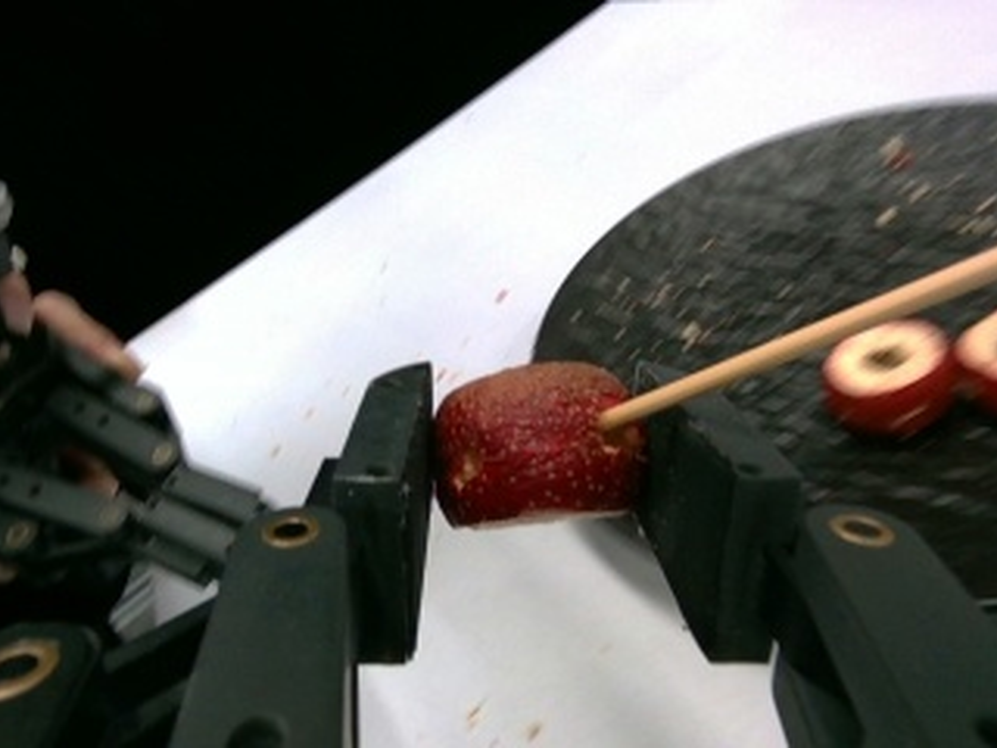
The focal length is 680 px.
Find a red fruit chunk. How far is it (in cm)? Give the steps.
Position in the image: (531, 465)
Opposite edges: (437, 448), (643, 435)
Apparent size = √((643 - 437)² + (448 - 435)²) = 206 px
Physical size ≈ 2.8 cm
Depth = focal length × physical size / apparent size = 680 × 2.8 / 206 = 9.2 cm
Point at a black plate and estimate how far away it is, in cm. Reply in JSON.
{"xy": [877, 194], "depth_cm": 24.4}
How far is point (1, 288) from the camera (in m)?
0.193
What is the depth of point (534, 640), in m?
0.199
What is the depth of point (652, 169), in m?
0.353
